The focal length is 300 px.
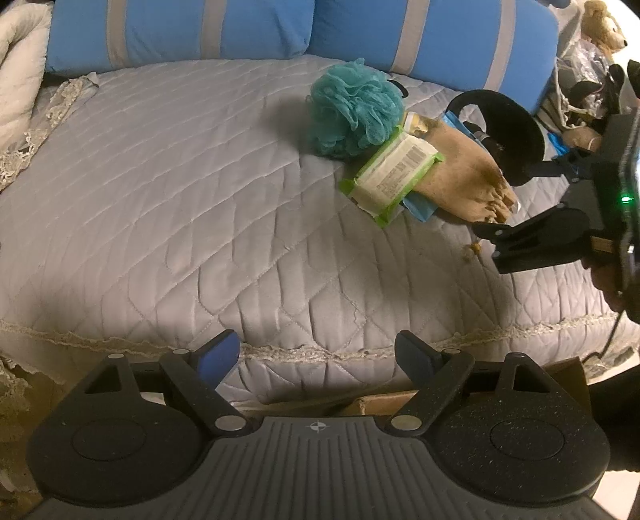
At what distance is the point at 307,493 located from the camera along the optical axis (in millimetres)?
39

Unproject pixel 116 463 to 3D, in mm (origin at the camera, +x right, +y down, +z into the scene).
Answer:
(-40, 39, 38)

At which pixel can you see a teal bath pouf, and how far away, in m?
(354, 109), 0.268 m

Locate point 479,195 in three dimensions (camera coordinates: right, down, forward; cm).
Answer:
(18.2, -8.0, 29.2)

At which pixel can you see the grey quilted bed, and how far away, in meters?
[180, 208], 0.269 meters

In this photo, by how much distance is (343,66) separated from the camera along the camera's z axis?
0.901ft

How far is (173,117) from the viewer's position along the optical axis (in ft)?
1.153

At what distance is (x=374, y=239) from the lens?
11.08 inches

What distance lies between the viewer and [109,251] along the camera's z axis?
0.774ft

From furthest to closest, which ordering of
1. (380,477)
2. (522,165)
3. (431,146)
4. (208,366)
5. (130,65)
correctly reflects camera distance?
(130,65) → (522,165) → (431,146) → (208,366) → (380,477)

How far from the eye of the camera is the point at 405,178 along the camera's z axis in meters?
0.281

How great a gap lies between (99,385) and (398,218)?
294 mm

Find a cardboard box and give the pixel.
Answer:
(383, 402)

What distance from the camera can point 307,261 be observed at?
0.258m

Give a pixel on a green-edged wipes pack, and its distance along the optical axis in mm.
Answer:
(394, 171), 284 mm

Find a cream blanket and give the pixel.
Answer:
[15,92]

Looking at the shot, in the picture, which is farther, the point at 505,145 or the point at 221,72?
the point at 221,72

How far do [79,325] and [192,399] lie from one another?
232mm

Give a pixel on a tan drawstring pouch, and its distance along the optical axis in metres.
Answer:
(464,176), 0.292 metres

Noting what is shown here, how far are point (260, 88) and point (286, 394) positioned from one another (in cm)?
43.6

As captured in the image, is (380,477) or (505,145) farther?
(505,145)

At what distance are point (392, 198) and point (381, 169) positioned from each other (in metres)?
0.033

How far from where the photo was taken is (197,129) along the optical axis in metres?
0.339
